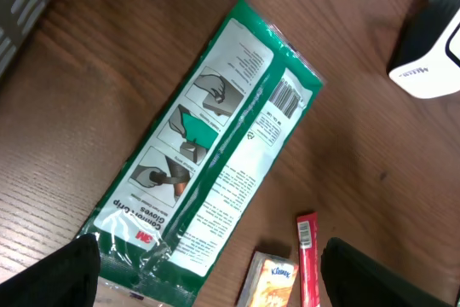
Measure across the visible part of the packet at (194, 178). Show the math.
True size ~ 30.3 cm
Endpoints: (123, 286), (286, 42)
Size in the image = sqrt((286 - 123)**2 + (286 - 42)**2) = 293 px
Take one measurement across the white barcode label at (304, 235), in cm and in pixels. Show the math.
True size ~ 3.3 cm
Endpoints: (303, 222), (306, 248)
Size in the image = sqrt((306 - 303)**2 + (248 - 222)**2) = 26 px
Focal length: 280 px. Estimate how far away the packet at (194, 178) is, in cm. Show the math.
Depth = focal length * true size / size in the image = 280 * 30.3 / 293 = 29.0 cm
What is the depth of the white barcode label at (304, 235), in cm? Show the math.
Depth = focal length * true size / size in the image = 280 * 3.3 / 26 = 35.5 cm
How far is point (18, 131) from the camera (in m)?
0.227
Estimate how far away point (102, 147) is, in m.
0.253
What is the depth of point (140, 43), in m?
0.258
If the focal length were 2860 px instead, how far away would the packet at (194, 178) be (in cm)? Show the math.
Depth = focal length * true size / size in the image = 2860 * 30.3 / 293 = 295.8 cm
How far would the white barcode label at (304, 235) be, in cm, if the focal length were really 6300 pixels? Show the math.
Depth = focal length * true size / size in the image = 6300 * 3.3 / 26 = 799.6 cm
